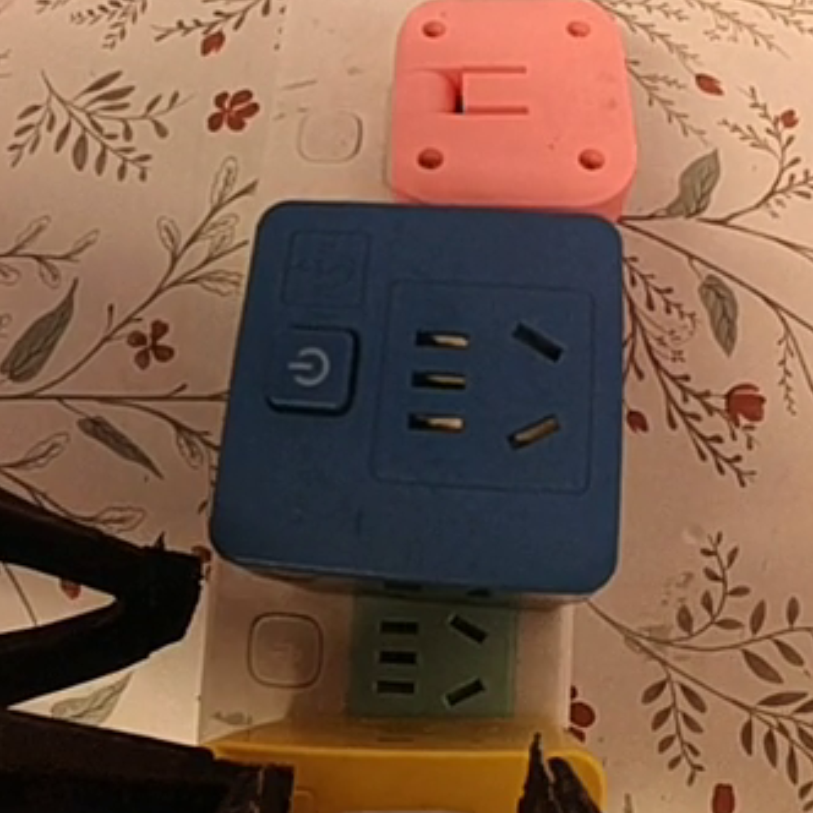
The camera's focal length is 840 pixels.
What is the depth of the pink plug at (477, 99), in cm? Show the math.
True size ≈ 5.6 cm
Endpoints: (392, 92), (629, 112)
Size in the image = √((629 − 392)² + (112 − 92)²) = 238 px
Distance from the camera = focal length × true size ÷ size in the image = 840 × 5.6 ÷ 238 = 19.8 cm
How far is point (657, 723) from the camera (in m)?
0.18
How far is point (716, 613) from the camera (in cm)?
19.1
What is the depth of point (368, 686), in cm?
16.0
